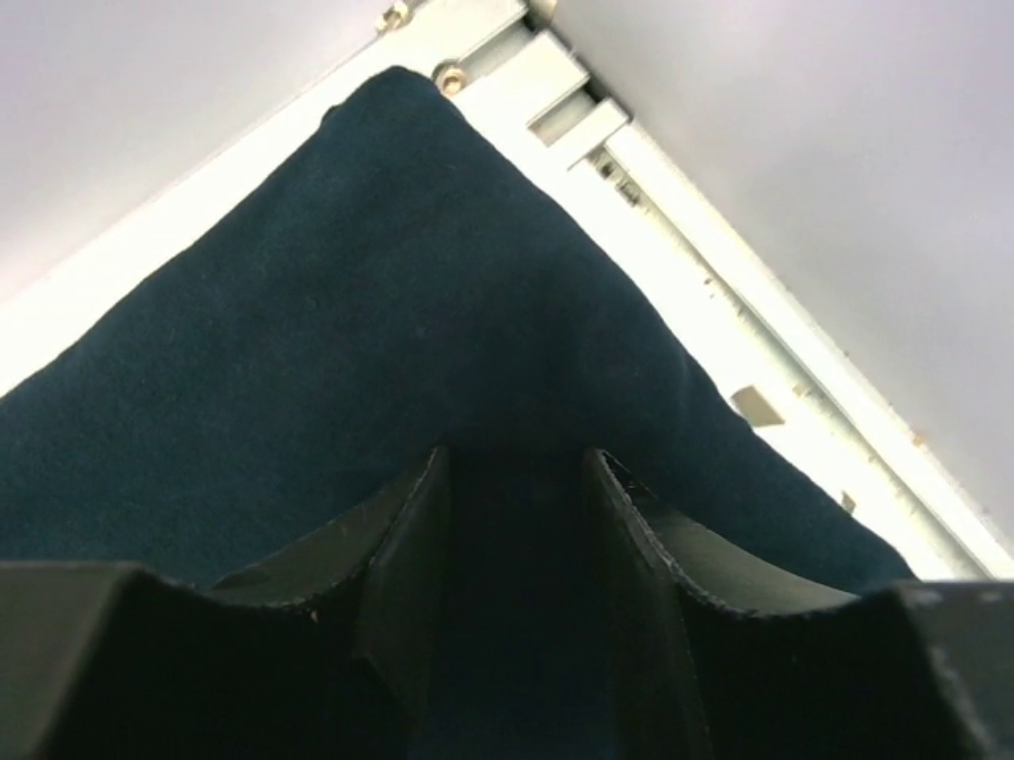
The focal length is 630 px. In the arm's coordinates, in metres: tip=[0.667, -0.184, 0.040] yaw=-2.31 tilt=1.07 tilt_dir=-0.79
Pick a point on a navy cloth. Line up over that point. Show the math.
Navy cloth: at (396, 300)
Where the gripper would land: (509, 468)
Offset right in the image ≈ -0.030 m
Offset up in the image ≈ 0.043 m
Image right, in the arm's axes = (cos(yaw), sin(yaw)) = (cos(-2.31), sin(-2.31)) = (-0.674, -0.739)
Image up, in the arm's axes = (-sin(yaw), cos(yaw)) = (0.739, -0.674)
Move = offset right × image right + offset up × image up = -0.030 × (-0.674, -0.739) + 0.043 × (0.739, -0.674) = (0.052, -0.007) m
New position = tip + move = (0.667, -0.184) + (0.052, -0.007) = (0.719, -0.191) m
Distance to move = √(0.052² + (-0.007)²) = 0.052 m
Lined up to begin with (within 0.02 m)? 0.052 ≥ 0.02, so no
